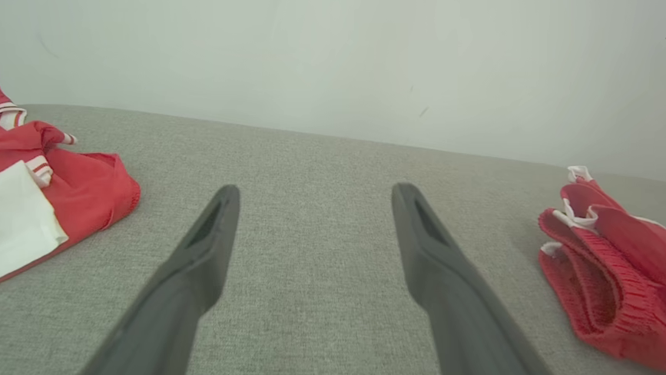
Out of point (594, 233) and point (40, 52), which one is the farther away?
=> point (40, 52)
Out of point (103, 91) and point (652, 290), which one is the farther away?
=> point (103, 91)
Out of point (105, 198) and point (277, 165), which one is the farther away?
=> point (277, 165)
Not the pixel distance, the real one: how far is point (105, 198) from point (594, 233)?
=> 0.347 m
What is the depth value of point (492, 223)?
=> 0.340 m
